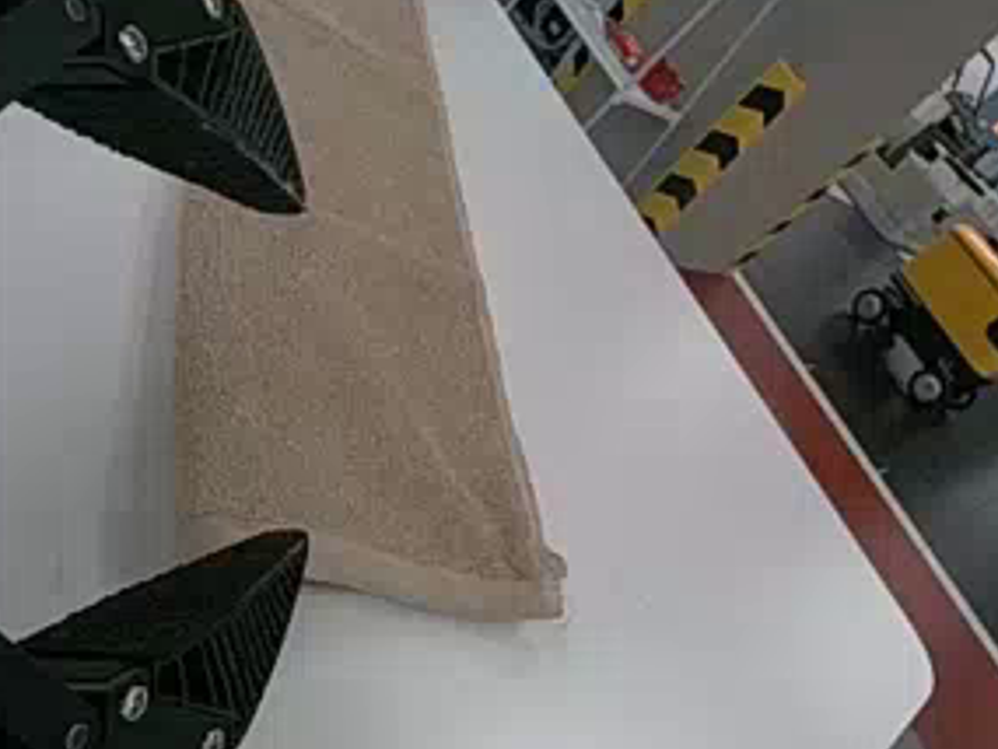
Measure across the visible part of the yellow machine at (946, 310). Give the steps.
Actual span ≈ 72.4 cm
Edge pixels: (912, 261), (994, 379)
Span in pixels = sqrt((994 - 912)^2 + (379 - 261)^2) = 144 px
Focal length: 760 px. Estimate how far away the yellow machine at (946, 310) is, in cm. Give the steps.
Depth = focal length * actual span / span in pixels = 760 * 72.4 / 144 = 382.1 cm
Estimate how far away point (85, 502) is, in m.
0.24
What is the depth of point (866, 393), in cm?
355.2
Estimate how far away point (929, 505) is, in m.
3.18
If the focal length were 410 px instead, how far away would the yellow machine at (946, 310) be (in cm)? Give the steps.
Depth = focal length * actual span / span in pixels = 410 * 72.4 / 144 = 206.1 cm
